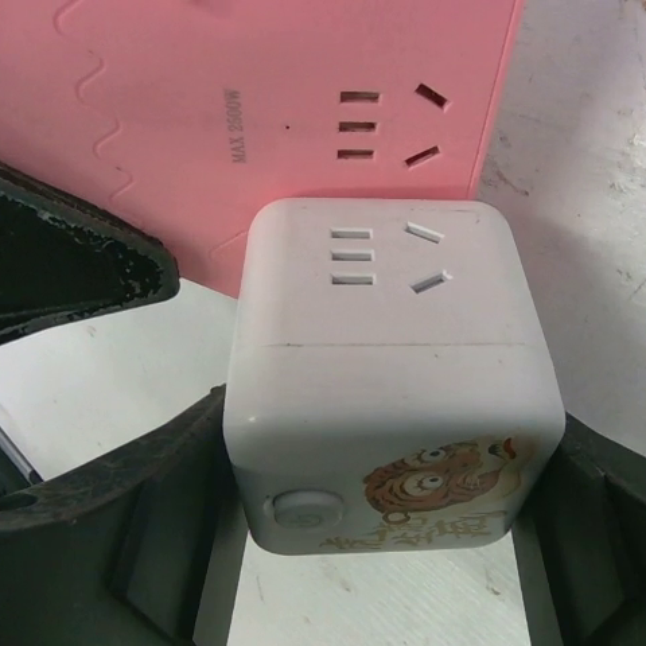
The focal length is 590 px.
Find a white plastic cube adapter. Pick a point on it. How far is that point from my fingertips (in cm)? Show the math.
Where the fingertips would meet: at (380, 393), depth ≈ 14.9 cm
White plastic cube adapter: at (395, 413), depth ≈ 9.1 cm
Forward = object depth - fingertip depth = 9.1 - 14.9 = -5.8 cm
Right of the fingertips ≈ 0.3 cm
Down from the fingertips ≈ -0.4 cm
Total distance = √(forward² + right² + down²) = √((-5.8)² + 0.3² + (-0.4)²) = 5.8 cm
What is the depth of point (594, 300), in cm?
16.1
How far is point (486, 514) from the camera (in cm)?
11.5
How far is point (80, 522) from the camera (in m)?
0.06
